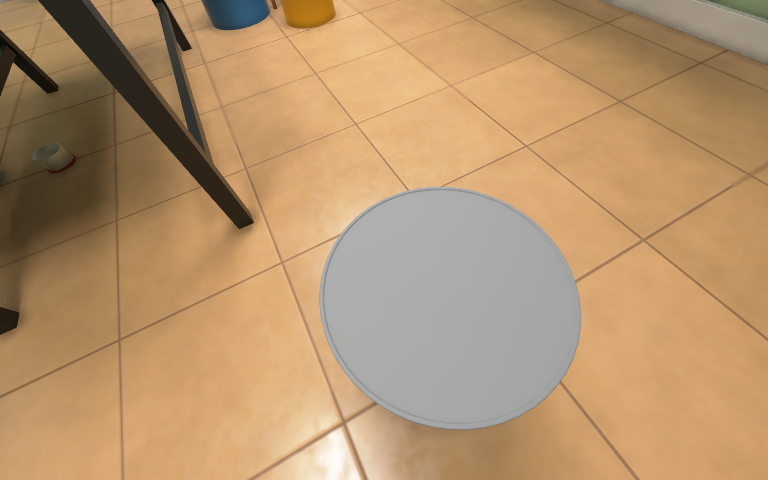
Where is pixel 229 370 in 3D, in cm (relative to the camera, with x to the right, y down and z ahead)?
(-37.2, 31.4, 71.4)

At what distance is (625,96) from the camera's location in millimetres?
1132

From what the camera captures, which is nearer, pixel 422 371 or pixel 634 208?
pixel 422 371

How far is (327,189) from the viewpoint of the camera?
100.1 cm

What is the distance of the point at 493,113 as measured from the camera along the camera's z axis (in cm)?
114.2

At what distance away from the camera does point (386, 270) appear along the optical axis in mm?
424

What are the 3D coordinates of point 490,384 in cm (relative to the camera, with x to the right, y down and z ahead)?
(12.1, 16.4, 33.7)

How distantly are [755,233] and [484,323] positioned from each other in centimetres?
96.9

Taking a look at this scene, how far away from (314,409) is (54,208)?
120.2 cm

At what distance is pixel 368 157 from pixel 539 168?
0.58 meters

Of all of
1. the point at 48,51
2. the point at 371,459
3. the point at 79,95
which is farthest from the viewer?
the point at 48,51

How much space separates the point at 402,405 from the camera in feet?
1.09

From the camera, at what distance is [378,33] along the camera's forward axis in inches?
61.52

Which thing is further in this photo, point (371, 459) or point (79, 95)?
point (79, 95)

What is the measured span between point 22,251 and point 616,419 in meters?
1.72

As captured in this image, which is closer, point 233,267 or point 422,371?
point 422,371

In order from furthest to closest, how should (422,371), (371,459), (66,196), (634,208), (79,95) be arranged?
(79,95), (66,196), (634,208), (371,459), (422,371)

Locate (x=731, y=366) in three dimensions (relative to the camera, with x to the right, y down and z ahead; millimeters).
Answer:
(743, 271, 635)

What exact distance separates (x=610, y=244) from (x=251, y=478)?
102.3cm

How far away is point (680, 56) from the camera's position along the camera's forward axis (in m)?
1.24

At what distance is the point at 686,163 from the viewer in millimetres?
937

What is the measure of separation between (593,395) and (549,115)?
37.23 inches

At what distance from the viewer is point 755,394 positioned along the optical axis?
60.5 centimetres
